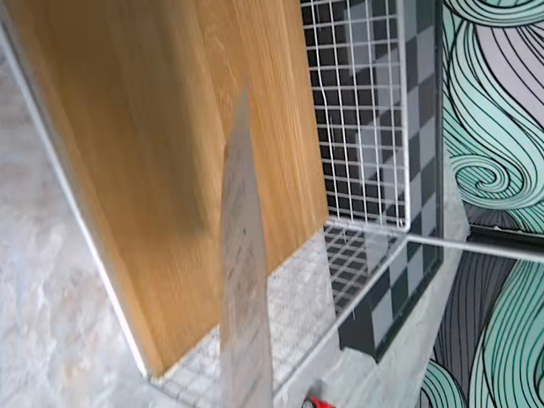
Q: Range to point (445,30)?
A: 52 centimeters.
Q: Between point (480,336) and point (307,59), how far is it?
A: 60 centimeters.
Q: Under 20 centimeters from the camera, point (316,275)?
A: No.
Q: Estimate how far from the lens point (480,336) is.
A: 75 centimeters.
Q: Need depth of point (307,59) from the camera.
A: 34 centimeters.
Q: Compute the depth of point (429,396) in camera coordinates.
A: 74 centimeters.
